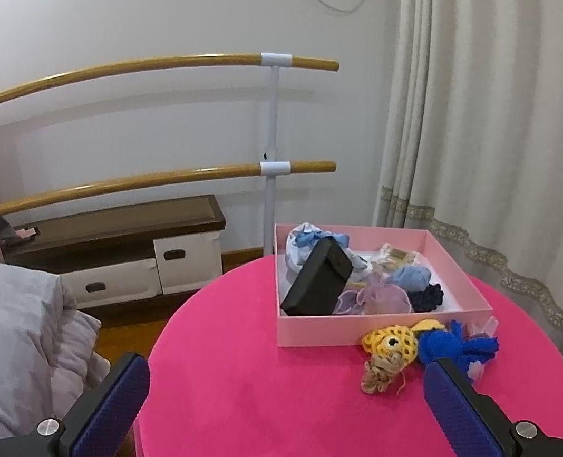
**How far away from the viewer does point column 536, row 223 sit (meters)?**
Close to 0.974 meters.

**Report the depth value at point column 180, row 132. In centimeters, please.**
It's roughly 156.4 centimeters from the lens.

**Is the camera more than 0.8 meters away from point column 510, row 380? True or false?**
False.

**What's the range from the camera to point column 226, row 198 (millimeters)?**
Looks like 1793 millimeters.

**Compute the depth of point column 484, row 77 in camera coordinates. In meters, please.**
Looks like 1.148 meters.

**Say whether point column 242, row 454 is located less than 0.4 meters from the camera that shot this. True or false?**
True.

